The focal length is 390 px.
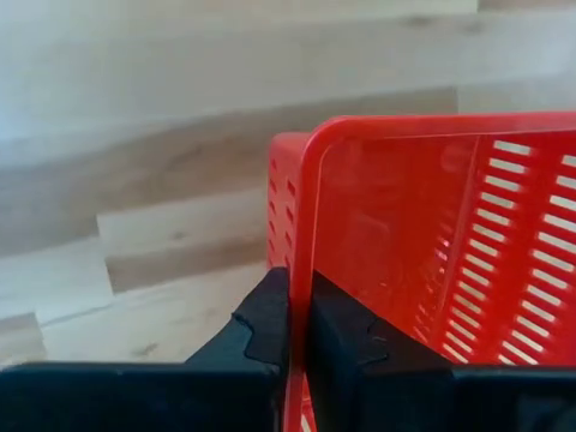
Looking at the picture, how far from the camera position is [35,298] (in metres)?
0.20

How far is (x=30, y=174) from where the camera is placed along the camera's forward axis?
19.1cm

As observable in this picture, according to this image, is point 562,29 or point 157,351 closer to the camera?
point 157,351

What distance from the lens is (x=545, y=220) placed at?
173 millimetres

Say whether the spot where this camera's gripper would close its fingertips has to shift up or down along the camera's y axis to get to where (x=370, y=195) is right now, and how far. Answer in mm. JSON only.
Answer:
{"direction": "up", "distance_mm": 30}

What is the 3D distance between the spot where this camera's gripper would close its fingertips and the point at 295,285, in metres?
0.02

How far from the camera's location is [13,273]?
195 mm

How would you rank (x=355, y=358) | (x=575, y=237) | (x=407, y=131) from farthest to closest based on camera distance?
1. (x=575, y=237)
2. (x=407, y=131)
3. (x=355, y=358)

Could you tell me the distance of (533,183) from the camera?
177mm

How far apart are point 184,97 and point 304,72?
0.233 ft

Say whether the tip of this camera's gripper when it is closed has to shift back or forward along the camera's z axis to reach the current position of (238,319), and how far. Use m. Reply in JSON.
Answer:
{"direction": "back", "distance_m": 0.037}

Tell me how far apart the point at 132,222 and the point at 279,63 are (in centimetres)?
12.2

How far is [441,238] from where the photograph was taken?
0.649ft

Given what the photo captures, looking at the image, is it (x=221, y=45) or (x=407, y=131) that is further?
(x=221, y=45)

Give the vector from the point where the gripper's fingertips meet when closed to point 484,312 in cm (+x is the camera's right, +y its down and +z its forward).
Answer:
(9.0, 2.6, 8.1)

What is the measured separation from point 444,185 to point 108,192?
6.80 inches

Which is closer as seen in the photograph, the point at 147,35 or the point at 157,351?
the point at 147,35

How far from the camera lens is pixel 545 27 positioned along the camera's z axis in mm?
277

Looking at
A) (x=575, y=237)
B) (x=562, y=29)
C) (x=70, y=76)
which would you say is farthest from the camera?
(x=562, y=29)

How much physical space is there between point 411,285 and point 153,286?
14.1cm

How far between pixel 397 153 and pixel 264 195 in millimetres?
82

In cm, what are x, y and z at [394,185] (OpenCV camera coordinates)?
(5.0, -1.4, 18.8)

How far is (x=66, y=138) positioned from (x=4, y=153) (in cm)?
3.0

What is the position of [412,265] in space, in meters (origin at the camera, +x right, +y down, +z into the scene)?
(0.062, 0.025, 0.199)

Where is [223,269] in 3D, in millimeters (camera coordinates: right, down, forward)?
(-39, 32, 230)

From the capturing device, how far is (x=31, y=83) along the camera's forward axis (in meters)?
0.18

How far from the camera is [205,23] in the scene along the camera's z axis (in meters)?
0.21
